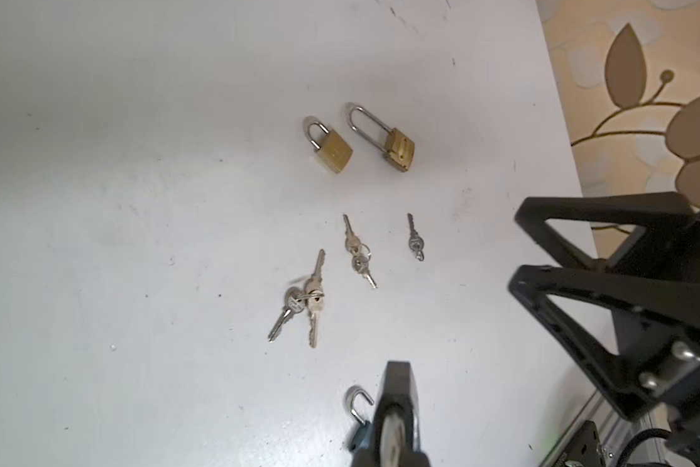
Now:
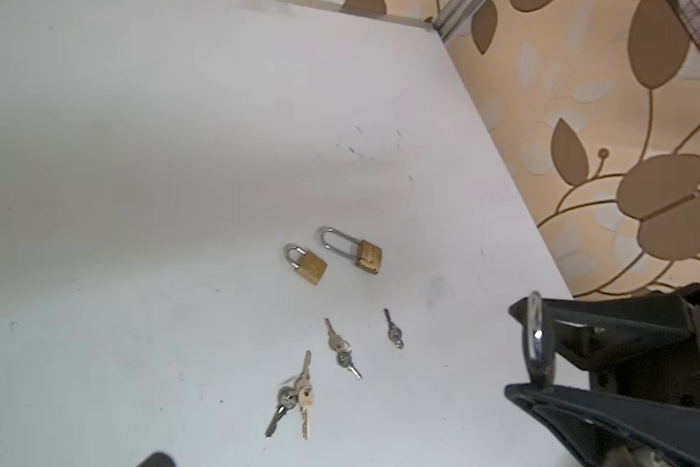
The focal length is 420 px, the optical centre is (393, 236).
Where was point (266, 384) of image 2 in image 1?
[272, 282]
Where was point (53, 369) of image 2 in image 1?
[3, 230]
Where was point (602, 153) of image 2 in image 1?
[666, 76]
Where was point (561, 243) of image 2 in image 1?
[590, 170]
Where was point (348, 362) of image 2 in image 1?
[364, 269]
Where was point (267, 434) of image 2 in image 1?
[270, 338]
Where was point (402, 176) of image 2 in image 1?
[445, 58]
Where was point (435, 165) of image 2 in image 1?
[481, 53]
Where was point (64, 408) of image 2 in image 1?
[20, 282]
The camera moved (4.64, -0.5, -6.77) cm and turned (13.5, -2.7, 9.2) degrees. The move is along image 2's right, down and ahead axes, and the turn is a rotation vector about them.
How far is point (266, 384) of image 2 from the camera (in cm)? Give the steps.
In image 1: (272, 282)
Lens distortion: small, but non-square pixels can throw off triangulation
Estimated depth ≈ 35.2 cm
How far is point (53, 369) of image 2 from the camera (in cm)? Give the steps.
In image 1: (3, 230)
Lens distortion: small, but non-square pixels can throw off triangulation
Estimated depth ≈ 27.6 cm
